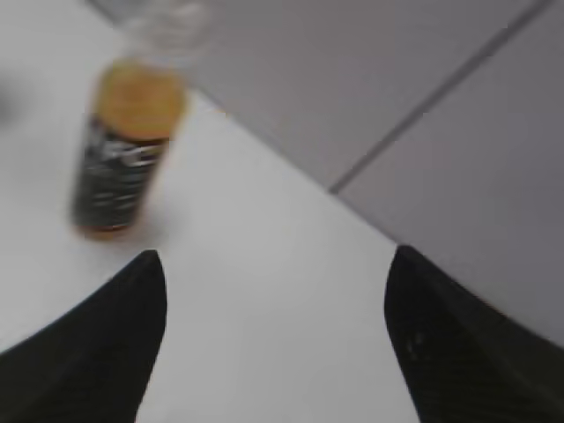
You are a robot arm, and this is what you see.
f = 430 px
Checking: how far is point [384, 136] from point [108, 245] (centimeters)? 24.2 cm
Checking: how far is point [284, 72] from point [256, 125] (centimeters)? 5.7 cm
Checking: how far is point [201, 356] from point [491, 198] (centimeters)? 27.8 cm
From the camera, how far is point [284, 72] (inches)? 15.1 in
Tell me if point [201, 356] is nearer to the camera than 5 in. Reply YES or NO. NO
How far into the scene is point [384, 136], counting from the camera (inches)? 15.1 in
